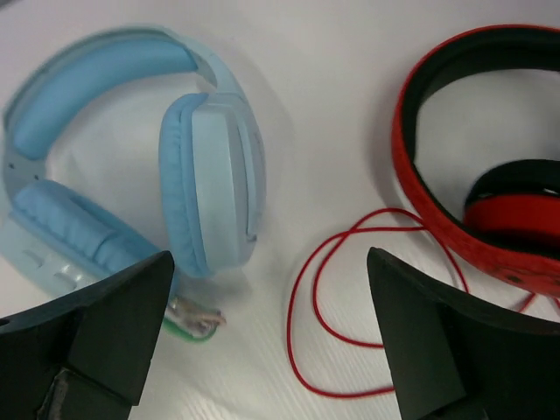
**Is the point at (439, 402) less than 2 inches away from where the picture was taken? Yes or no?**
no

**Range to the point at (314, 65)? Answer in inches. Tell me briefly.**
11.5 inches, roughly.

**Give the 3D distance separating the point at (439, 402) and the point at (213, 260). Answer in inches. Tell me briefly.**
Straight line: 5.5 inches.

